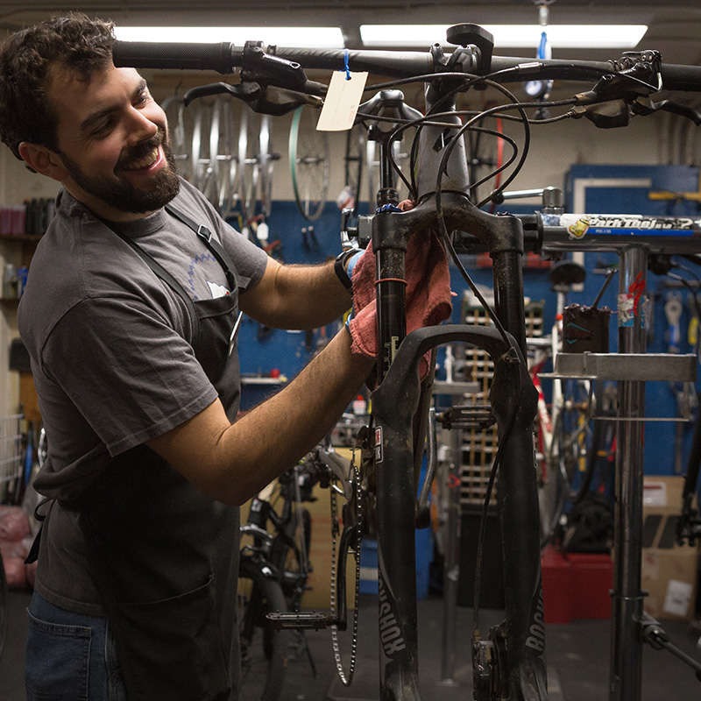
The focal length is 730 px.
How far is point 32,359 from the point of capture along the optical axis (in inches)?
51.3

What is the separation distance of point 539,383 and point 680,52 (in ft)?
7.54

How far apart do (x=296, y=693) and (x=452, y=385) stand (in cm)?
155

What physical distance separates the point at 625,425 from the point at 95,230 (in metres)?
1.33

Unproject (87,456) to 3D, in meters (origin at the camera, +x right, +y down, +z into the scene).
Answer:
(-0.45, 0.18, 1.24)

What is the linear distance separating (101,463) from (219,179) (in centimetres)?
365

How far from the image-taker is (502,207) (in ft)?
16.3

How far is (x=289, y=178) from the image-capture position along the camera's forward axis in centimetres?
536

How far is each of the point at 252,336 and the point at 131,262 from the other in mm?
3985

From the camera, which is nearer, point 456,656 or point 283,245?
point 456,656

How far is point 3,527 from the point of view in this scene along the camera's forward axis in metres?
4.58

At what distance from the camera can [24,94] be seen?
1.20 metres

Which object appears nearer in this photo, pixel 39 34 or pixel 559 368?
pixel 39 34

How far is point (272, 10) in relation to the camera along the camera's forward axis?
4105 mm

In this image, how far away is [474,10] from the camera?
3.99 m

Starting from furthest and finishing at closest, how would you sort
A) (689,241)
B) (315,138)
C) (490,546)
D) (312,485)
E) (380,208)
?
1. (315,138)
2. (490,546)
3. (312,485)
4. (689,241)
5. (380,208)

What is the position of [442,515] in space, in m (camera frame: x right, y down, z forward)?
(0.58, 1.04, 4.60)

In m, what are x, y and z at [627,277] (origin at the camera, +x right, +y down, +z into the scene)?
(0.69, -0.18, 1.81)

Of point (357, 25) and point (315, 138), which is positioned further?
point (315, 138)

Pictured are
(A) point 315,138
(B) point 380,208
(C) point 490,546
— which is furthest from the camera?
(A) point 315,138

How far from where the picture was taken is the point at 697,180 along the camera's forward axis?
4.95m

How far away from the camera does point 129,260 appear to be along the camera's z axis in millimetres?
1232

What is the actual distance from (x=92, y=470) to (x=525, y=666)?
793 millimetres
